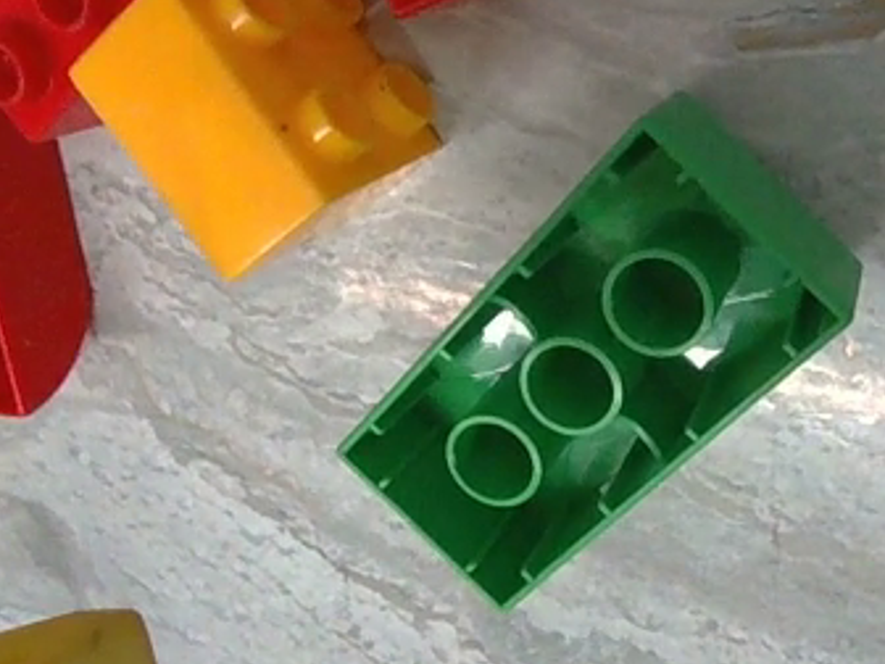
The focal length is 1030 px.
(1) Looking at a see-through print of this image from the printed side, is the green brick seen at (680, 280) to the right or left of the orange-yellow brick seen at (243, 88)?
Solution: right
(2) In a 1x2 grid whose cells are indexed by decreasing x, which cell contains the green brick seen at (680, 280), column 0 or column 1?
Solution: column 0
